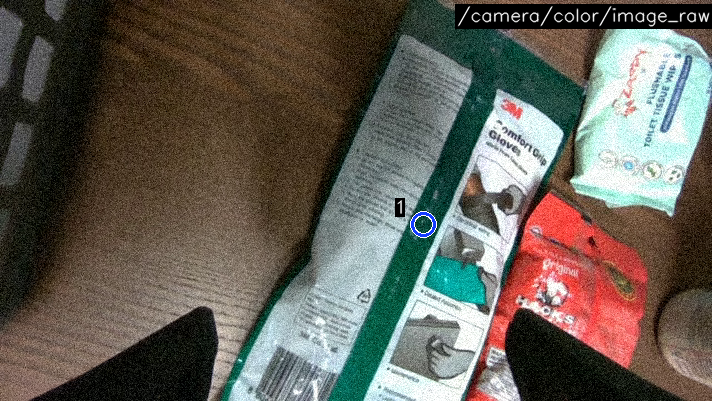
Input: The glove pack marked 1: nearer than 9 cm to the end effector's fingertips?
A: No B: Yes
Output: A
